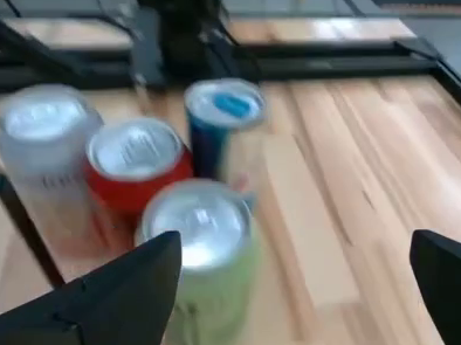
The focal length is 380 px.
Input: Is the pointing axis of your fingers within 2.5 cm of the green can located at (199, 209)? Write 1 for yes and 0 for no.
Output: 0
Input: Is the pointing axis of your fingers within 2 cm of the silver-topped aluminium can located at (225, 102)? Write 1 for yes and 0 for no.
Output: 0
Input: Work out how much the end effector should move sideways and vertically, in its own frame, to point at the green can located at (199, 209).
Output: left 4.5 cm, then down 2.8 cm
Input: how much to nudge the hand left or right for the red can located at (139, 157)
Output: left 8.4 cm
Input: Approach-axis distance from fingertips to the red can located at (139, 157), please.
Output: roughly 11.5 cm
